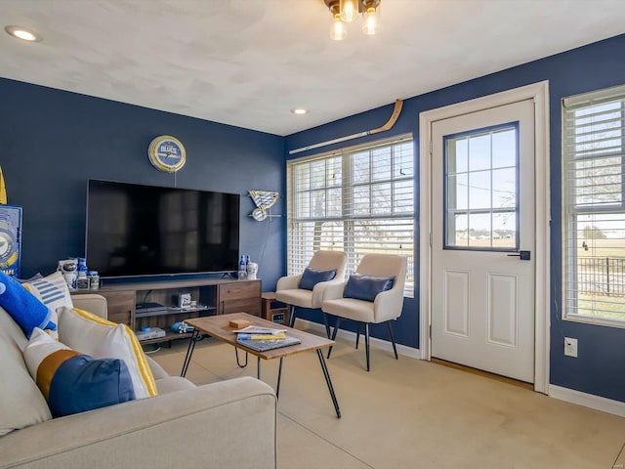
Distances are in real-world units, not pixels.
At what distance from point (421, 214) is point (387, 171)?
651mm

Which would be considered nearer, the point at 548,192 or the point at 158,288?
the point at 548,192

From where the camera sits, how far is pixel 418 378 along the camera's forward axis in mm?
3021

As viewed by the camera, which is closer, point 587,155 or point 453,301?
point 587,155

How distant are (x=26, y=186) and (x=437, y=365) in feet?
12.5

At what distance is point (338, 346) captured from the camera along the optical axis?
3867 mm

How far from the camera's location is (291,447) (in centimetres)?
202

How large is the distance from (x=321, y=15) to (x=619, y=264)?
2.38 metres

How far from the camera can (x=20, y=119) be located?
3357mm

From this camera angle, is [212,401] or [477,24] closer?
[212,401]

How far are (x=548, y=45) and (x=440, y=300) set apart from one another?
6.70 feet

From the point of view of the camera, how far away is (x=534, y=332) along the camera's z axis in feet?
9.34

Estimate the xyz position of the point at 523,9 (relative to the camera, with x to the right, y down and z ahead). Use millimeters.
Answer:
(1185, -1262, 2217)

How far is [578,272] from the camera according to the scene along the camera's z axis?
8.71ft

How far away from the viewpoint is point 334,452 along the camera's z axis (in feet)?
6.45

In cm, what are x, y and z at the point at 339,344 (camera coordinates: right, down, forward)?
(27, 109, 394)

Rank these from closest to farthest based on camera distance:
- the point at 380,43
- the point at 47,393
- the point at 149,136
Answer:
1. the point at 47,393
2. the point at 380,43
3. the point at 149,136

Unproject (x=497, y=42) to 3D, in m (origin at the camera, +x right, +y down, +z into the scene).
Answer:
(1.21, -1.26, 2.60)

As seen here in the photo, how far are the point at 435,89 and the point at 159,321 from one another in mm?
3462

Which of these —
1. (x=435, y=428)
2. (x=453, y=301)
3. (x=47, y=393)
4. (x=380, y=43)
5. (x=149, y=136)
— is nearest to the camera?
(x=47, y=393)

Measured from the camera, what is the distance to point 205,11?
88.7 inches

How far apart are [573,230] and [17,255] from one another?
4.10 meters

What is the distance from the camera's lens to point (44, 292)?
201cm
